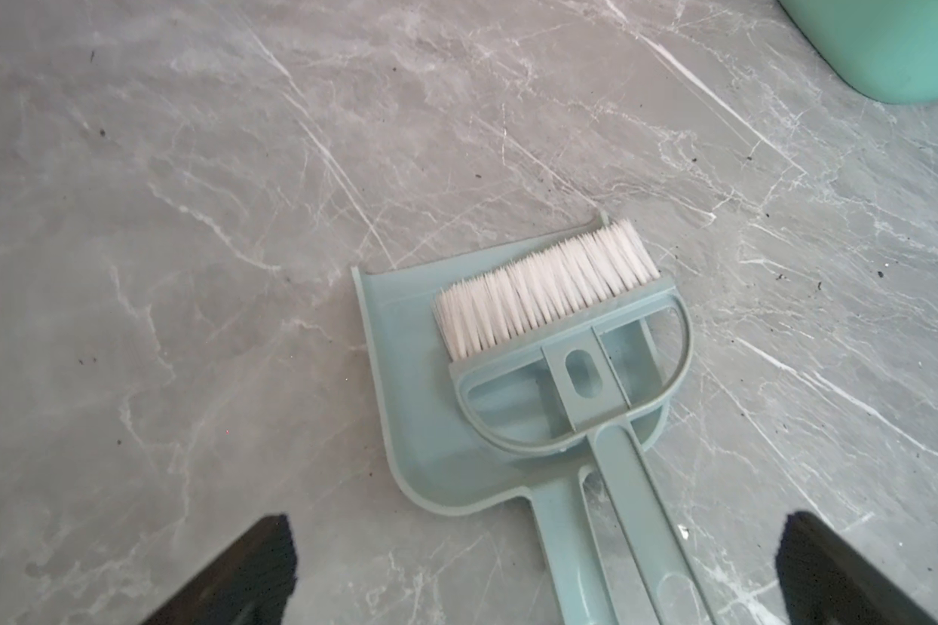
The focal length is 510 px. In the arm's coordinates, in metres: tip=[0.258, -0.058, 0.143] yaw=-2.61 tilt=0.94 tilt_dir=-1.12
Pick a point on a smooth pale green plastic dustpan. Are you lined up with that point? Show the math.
Smooth pale green plastic dustpan: pixel (458, 475)
Spot straight below the gripper: (500, 539)
Error right in the image: about -0.019 m
Error up in the image: about 0.023 m
Image right, in the arm's axes = (cos(yaw), sin(yaw)) = (cos(-2.61), sin(-2.61)) = (-0.862, -0.507)
Image up, in the arm's axes = (-sin(yaw), cos(yaw)) = (0.507, -0.862)
Move = error right * image right + error up * image up = -0.019 * (-0.862, -0.507) + 0.023 * (0.507, -0.862) = (0.028, -0.010) m
Target = tip + move = (0.258, -0.058) + (0.028, -0.010) = (0.286, -0.068) m
Length of the move = sqrt(0.028^2 + (-0.010)^2) = 0.030 m
Lined up (within 0.02 m)? 0.030 >= 0.02, so no
